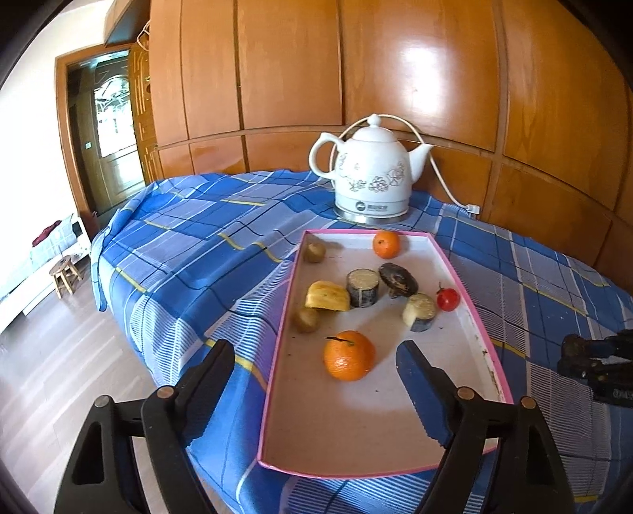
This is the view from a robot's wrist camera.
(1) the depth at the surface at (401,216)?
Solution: Roughly 42 centimeters.
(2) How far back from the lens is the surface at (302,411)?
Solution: Roughly 17 centimeters.
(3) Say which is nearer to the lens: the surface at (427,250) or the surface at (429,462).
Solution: The surface at (429,462).
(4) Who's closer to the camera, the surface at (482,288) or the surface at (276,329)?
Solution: The surface at (276,329).
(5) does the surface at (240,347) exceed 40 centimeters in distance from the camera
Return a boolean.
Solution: False
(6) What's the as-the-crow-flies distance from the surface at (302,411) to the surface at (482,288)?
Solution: Roughly 27 centimeters.
